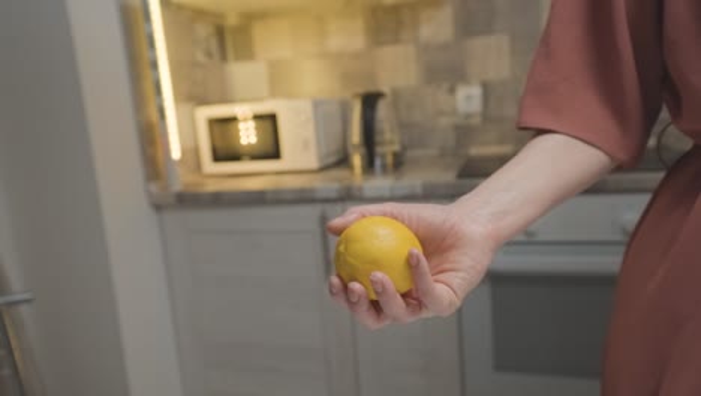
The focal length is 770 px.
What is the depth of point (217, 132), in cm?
218.7
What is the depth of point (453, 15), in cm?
238.9
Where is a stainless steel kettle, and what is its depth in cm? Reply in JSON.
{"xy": [373, 135], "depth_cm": 217.7}
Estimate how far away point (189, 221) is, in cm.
205.8
